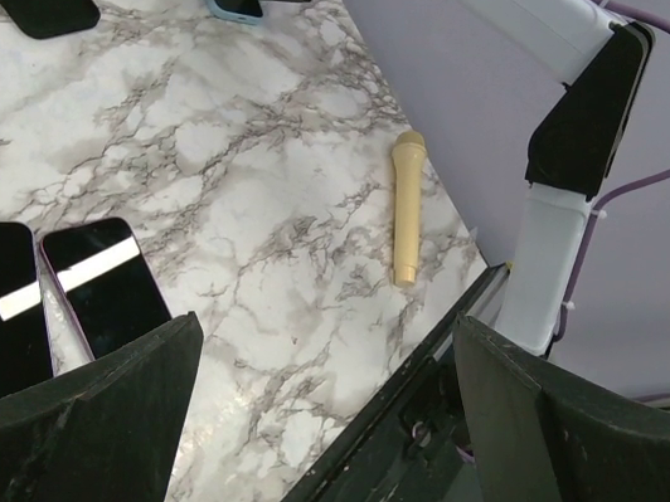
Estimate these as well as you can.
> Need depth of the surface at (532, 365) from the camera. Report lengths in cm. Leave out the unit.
10.2
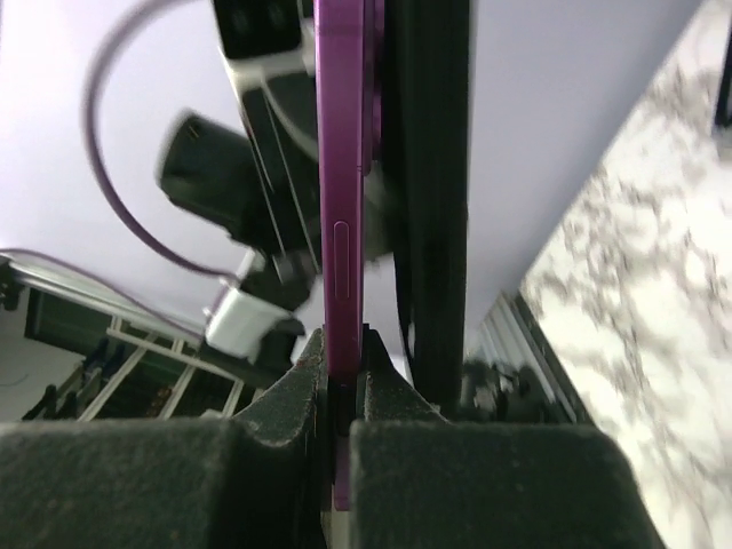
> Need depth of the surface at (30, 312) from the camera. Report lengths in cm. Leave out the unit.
277.6
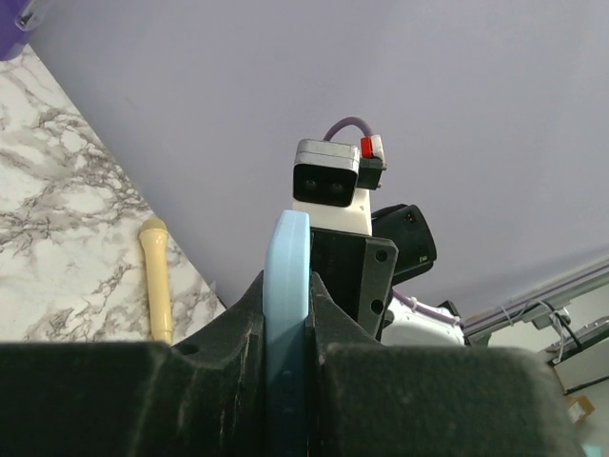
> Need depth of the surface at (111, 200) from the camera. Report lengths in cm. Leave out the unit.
65.8
